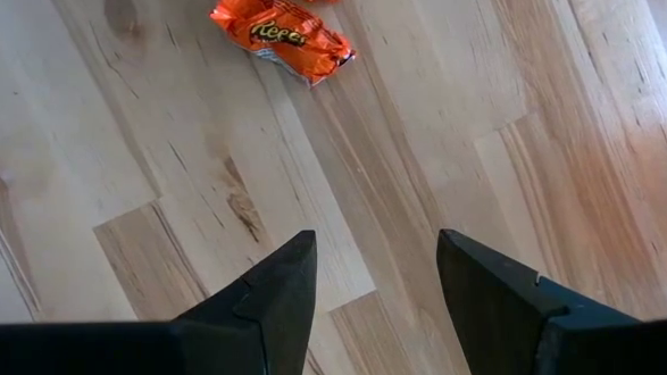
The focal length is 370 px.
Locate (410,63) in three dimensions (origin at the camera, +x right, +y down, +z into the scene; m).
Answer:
(0.045, -0.073, 0.212)

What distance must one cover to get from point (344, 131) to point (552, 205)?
135 mm

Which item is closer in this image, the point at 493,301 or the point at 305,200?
the point at 493,301

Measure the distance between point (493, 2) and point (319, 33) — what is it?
0.108 m

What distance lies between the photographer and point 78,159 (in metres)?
0.210

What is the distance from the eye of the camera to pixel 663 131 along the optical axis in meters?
0.219

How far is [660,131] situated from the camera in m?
0.219

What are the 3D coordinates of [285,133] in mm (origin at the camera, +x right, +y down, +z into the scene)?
(-27, -31, 213)

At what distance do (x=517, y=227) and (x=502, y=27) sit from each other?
120mm

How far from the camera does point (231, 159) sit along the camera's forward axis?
0.212 metres

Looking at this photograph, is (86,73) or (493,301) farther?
(86,73)

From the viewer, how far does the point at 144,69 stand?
0.684 ft

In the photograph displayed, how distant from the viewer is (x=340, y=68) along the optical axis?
0.211 m

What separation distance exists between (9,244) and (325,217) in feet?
0.580

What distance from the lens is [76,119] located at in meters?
0.209

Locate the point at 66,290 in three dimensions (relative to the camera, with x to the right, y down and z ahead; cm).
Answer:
(-15.1, 5.8, 21.4)

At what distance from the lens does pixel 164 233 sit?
0.700 feet

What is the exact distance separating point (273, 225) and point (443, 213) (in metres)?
0.101

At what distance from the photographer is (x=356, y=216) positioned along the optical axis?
0.709ft

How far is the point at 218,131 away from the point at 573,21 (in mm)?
221
